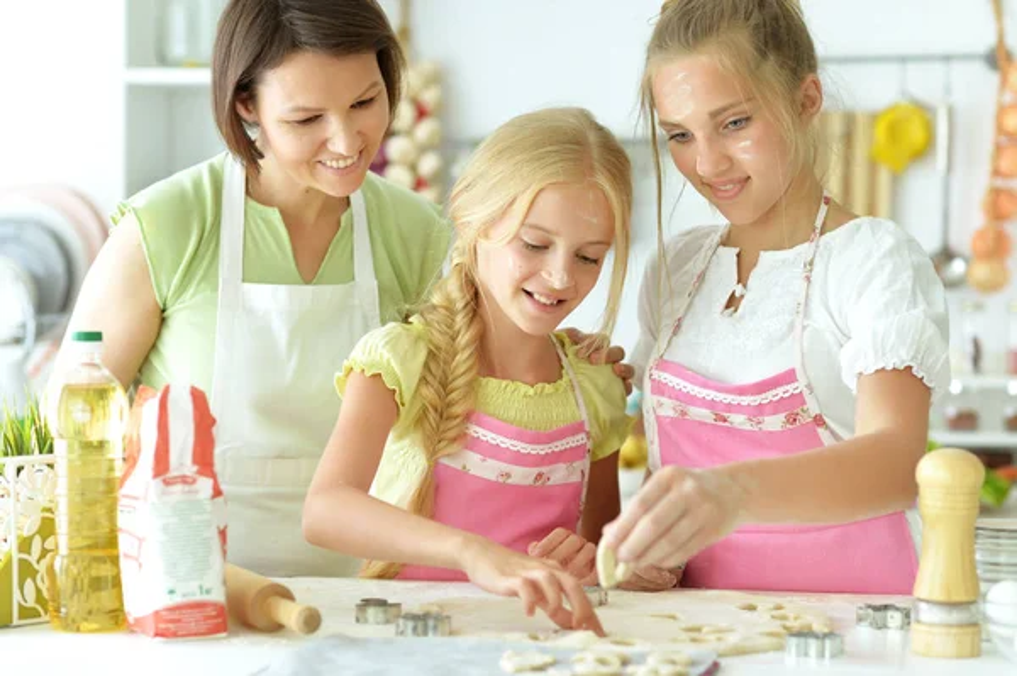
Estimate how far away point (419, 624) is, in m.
2.05
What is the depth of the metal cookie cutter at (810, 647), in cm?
198.1
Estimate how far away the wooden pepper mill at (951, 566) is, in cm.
197.9
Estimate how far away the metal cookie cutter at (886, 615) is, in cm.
209.2
